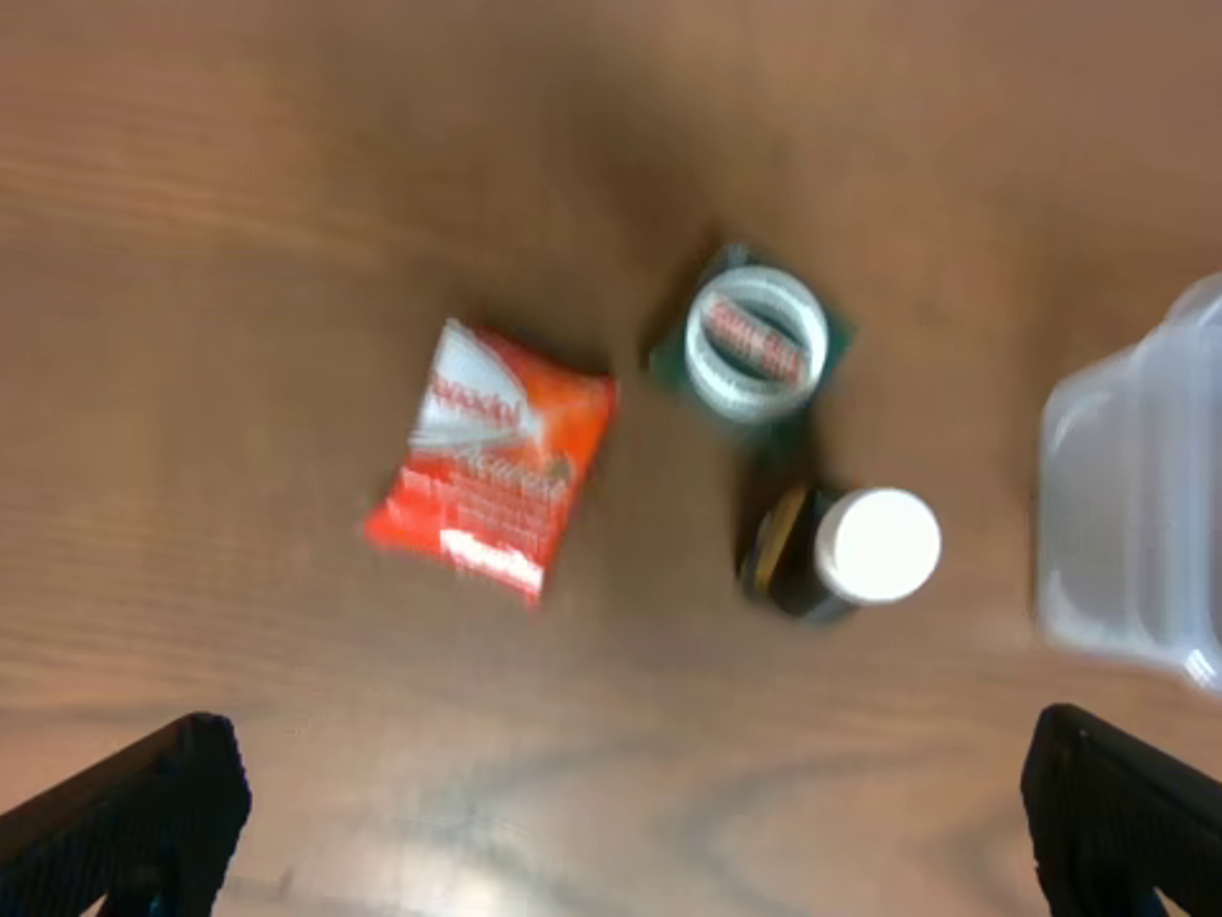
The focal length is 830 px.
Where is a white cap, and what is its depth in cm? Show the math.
Position in the image: (877, 548)
Edges: (878, 490), (878, 602)
Apparent span = 602 - 490 = 112 px
Actual span: about 3.1 cm
Depth = focal length * actual span / apparent span = 830 * 3.1 / 112 = 23.0 cm
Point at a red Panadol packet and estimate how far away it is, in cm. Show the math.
Position in the image: (515, 416)
Edges: (453, 562), (534, 356)
Apparent span = sqrt((534 - 453)^2 + (562 - 356)^2) = 221 px
Actual span: about 8.1 cm
Depth = focal length * actual span / apparent span = 830 * 8.1 / 221 = 30.4 cm
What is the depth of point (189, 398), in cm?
33.0
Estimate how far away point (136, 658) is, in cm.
31.3
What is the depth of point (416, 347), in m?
0.340
